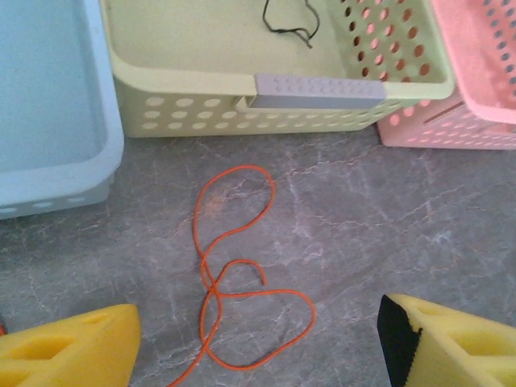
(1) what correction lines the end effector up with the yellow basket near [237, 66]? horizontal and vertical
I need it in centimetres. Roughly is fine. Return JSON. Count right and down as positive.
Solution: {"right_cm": -2, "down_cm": -5}
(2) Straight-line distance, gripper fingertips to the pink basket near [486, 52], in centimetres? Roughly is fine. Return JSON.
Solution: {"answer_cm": 44}
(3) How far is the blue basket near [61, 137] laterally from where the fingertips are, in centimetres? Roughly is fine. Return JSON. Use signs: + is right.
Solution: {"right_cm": -11}
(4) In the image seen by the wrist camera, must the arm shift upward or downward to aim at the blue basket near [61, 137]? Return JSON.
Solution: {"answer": "up"}
